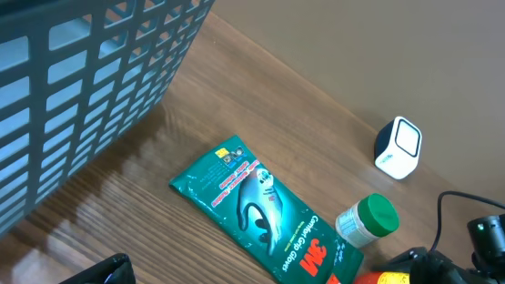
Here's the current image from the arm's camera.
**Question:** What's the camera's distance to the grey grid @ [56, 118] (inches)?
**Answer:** Around 8.1 inches

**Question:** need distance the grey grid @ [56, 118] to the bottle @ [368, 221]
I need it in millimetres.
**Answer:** Around 395 millimetres

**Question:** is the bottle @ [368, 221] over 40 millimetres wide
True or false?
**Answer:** True

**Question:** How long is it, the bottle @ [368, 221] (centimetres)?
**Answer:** Around 9.5 centimetres

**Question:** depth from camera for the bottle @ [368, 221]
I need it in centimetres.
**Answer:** Around 44.4 centimetres

